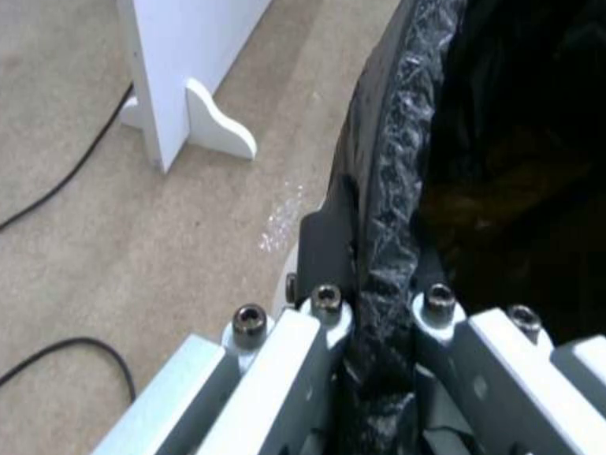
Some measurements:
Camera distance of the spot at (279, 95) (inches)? 36.4 in
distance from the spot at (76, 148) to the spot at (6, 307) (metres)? 0.278 m
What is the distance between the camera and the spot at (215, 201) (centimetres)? 73.9 cm
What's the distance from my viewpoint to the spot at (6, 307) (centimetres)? 60.1 cm
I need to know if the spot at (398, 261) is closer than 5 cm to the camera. no
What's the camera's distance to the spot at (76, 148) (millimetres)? 784 mm
